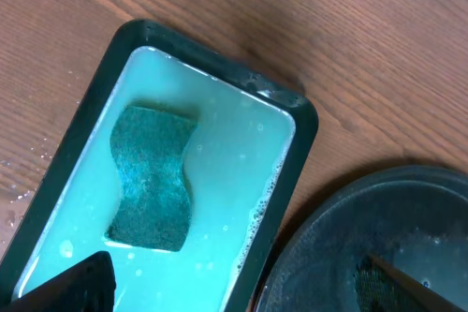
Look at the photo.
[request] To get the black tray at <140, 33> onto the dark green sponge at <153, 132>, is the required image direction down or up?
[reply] down
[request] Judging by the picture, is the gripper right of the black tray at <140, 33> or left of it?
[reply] right
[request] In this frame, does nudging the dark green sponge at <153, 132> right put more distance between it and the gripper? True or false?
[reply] false
